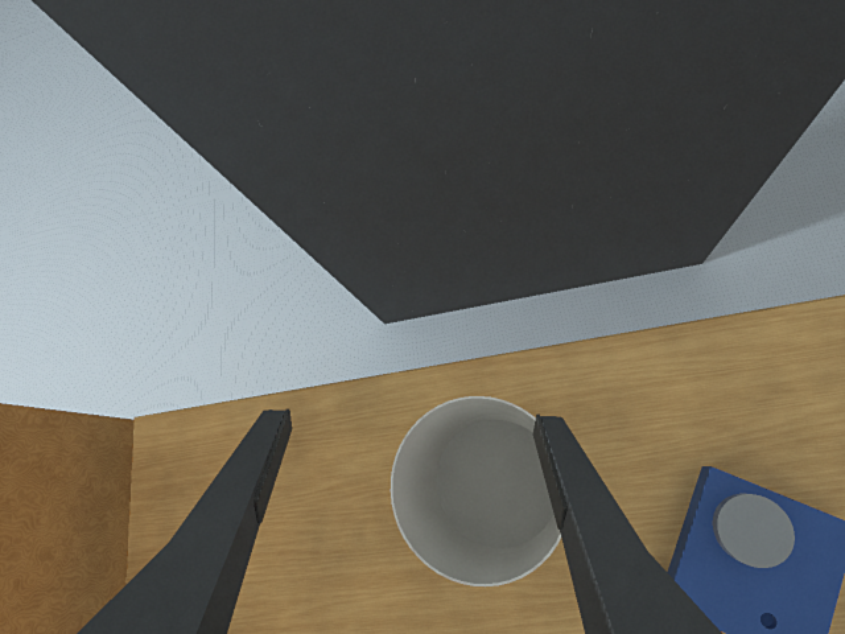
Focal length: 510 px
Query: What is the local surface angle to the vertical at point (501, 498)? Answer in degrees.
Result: 90
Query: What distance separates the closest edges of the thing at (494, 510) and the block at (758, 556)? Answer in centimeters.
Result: 8
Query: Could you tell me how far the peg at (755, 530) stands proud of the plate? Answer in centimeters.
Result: 1
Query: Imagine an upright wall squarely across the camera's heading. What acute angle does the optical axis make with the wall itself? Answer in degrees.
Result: 21
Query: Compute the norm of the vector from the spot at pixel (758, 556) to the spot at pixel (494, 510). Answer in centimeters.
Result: 16
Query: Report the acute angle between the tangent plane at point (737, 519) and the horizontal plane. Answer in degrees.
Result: 0
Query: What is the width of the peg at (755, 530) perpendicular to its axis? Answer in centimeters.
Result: 4
